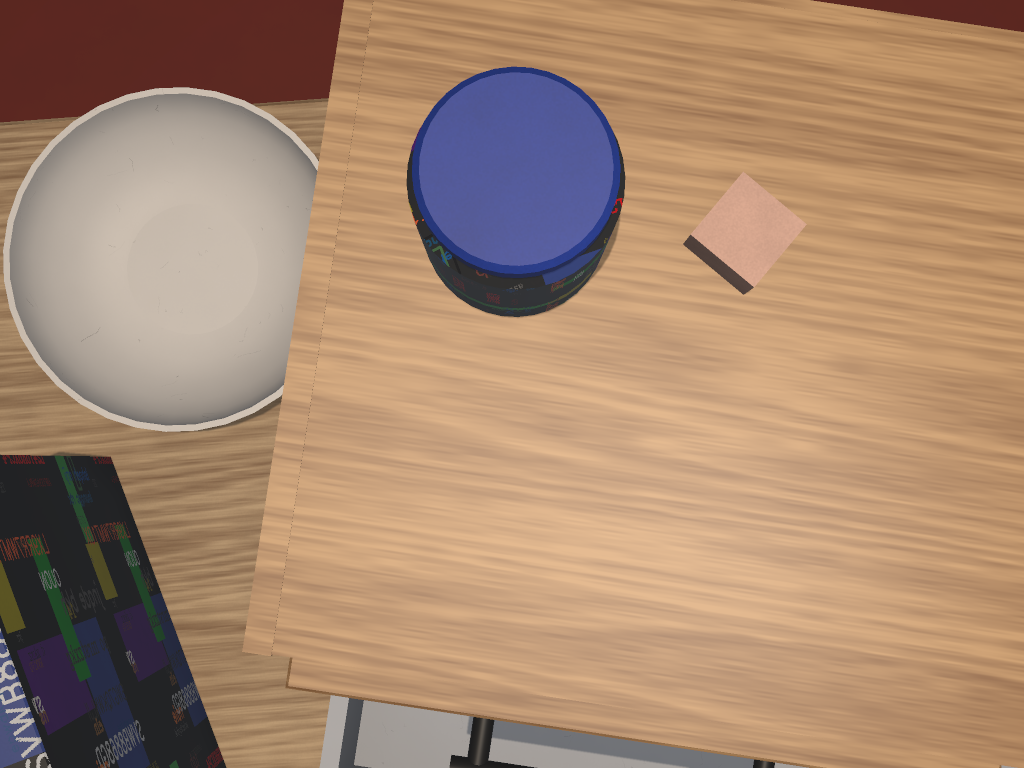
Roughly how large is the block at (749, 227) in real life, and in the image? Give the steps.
Real span ≈ 3.1 cm
Edge pixels: (714, 270), (774, 198)
Span in the image = √((774 - 714)² + (270 - 198)²) = 94 px
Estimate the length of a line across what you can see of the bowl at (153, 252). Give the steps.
Real span ≈ 16.3 cm
Edge pixels: (126, 424), (179, 88)
Span in the image = √((179 - 126)² + (424 - 88)²) = 340 px
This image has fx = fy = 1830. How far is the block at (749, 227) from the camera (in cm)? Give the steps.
Distance = focal length × real span / span in the image = 1830 × 3.1 / 94 = 60.4 cm
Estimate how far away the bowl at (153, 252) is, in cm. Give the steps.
Distance = focal length × real span / span in the image = 1830 × 16.3 / 340 = 87.7 cm
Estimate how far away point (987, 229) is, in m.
0.612
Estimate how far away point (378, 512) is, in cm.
60.8
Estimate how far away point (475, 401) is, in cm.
60.9
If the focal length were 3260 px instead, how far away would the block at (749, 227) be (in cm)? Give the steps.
Distance = focal length × real span / span in the image = 3260 × 3.1 / 94 = 107.5 cm
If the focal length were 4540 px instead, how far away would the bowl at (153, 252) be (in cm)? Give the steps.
Distance = focal length × real span / span in the image = 4540 × 16.3 / 340 = 217.7 cm
